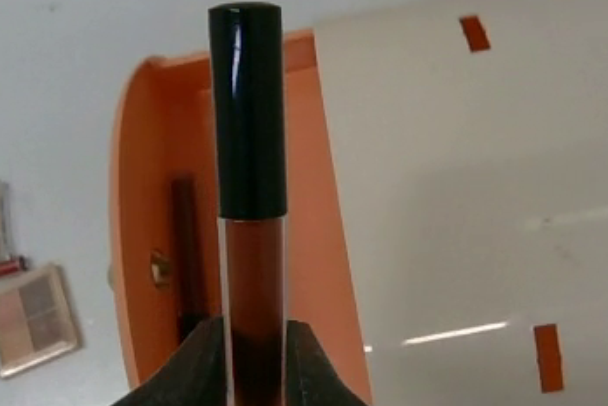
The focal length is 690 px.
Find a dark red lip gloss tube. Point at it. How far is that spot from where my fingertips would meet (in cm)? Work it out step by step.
Where the fingertips would meet: pixel (255, 337), depth ~ 14.9 cm
Dark red lip gloss tube: pixel (245, 30), depth ~ 12.3 cm
Ahead = object depth - fingertip depth = 12.3 - 14.9 = -2.6 cm
Right of the fingertips ~ -0.1 cm
Down from the fingertips ~ -5.8 cm
Distance = sqrt(ahead**2 + right**2 + down**2) = sqrt((-2.6)**2 + (-0.1)**2 + (-5.8)**2) = 6.4 cm
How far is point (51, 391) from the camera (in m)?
0.496
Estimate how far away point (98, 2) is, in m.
0.573
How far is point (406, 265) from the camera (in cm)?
21.9
